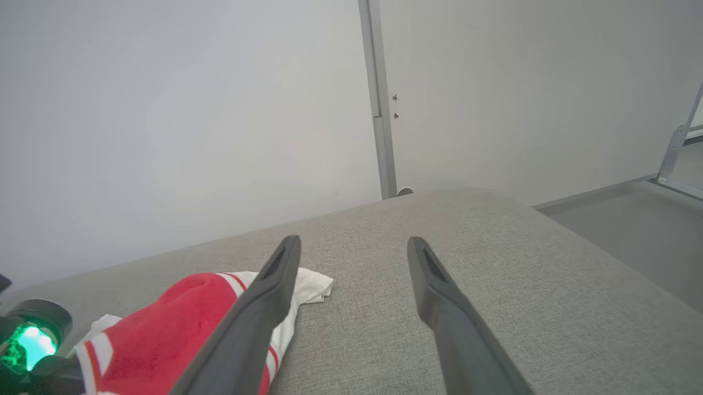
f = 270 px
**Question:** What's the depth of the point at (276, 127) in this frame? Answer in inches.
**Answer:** 19.4

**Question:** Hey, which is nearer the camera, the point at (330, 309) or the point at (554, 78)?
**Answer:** point at (330, 309)

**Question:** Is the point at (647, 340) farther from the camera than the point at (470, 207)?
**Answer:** nope

